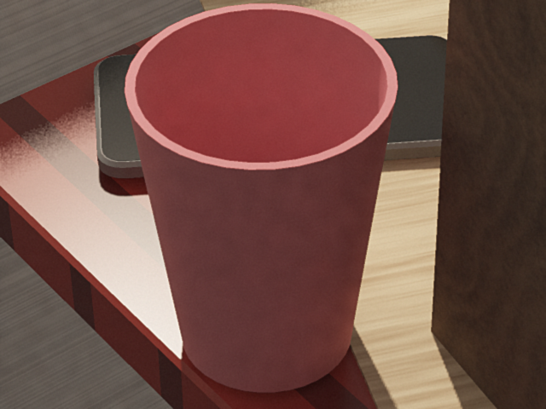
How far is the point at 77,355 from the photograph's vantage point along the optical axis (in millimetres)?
1268

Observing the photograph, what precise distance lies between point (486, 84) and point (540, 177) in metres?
0.033

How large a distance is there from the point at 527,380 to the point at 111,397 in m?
0.727

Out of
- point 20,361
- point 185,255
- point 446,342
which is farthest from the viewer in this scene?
point 20,361

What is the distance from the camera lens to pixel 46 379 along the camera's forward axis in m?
1.261

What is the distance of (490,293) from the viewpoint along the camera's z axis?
0.618 m

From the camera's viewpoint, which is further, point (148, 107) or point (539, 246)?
point (148, 107)

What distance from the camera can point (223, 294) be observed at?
0.615 meters

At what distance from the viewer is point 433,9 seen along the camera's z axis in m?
0.811

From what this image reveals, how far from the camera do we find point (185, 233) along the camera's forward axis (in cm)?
60.2

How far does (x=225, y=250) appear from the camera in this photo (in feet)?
1.962

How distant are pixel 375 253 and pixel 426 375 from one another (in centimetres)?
6.2

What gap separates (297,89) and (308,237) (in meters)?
0.068

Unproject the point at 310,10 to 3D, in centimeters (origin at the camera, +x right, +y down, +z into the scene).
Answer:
(1.2, -6.2, 62.8)

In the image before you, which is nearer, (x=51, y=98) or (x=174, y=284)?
(x=174, y=284)

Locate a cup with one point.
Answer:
(263, 223)

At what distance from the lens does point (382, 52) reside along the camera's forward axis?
2.005 ft

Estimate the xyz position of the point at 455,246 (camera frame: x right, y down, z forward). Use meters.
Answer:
(0.059, 0.014, 0.629)
